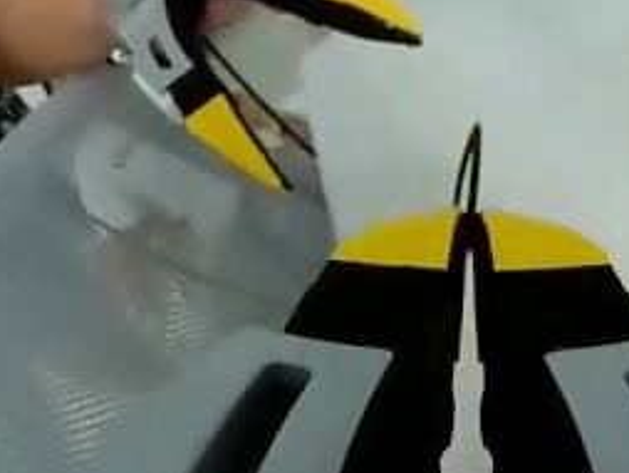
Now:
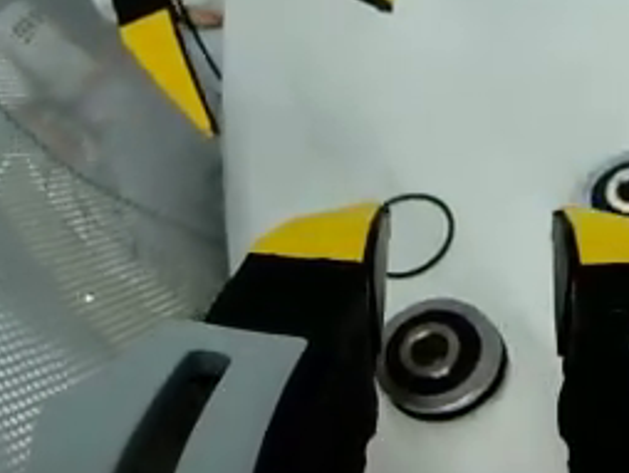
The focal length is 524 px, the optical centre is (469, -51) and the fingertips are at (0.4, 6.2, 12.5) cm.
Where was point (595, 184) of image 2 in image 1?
out of view
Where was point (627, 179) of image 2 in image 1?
out of view
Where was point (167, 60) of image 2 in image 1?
[233, 139]
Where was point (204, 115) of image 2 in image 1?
[276, 178]
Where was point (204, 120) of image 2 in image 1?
[277, 182]
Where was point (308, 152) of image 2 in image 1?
[394, 185]
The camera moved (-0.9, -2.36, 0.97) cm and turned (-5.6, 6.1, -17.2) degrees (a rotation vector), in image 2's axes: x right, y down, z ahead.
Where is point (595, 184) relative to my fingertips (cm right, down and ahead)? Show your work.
In image 1: out of view, so can't triangulate
Estimated depth ≈ 17.1 cm
Right of the camera ≈ 4.5 cm
Down from the camera ≈ 8.4 cm
Offset = (right, down, depth) − fingertips = (4.5, 8.4, 17.1) − (0.4, 6.2, 12.5) = (4.1, 2.2, 4.6) cm
Between the fingers? no
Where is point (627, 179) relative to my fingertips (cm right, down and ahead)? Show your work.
In image 1: out of view, so can't triangulate
Estimated depth ≈ 16.6 cm
Right of the camera ≈ 5.6 cm
Down from the camera ≈ 8.1 cm
Offset = (right, down, depth) − fingertips = (5.6, 8.1, 16.6) − (0.4, 6.2, 12.5) = (5.2, 1.9, 4.1) cm
Between the fingers? no
